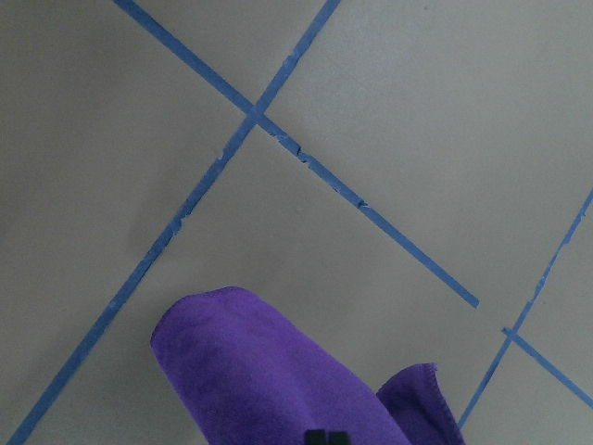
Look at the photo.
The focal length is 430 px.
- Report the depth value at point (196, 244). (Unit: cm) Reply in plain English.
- The camera is separated from point (196, 244) by 34.9 cm.
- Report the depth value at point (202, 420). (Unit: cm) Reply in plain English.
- The camera is separated from point (202, 420) by 23.5 cm.
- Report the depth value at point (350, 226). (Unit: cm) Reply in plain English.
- The camera is separated from point (350, 226) by 40.5 cm.
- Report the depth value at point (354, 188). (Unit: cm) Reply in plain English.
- The camera is separated from point (354, 188) by 40.1 cm.
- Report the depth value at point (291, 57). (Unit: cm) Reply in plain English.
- The camera is separated from point (291, 57) by 36.1 cm.
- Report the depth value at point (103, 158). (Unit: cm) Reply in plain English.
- The camera is separated from point (103, 158) by 31.4 cm.
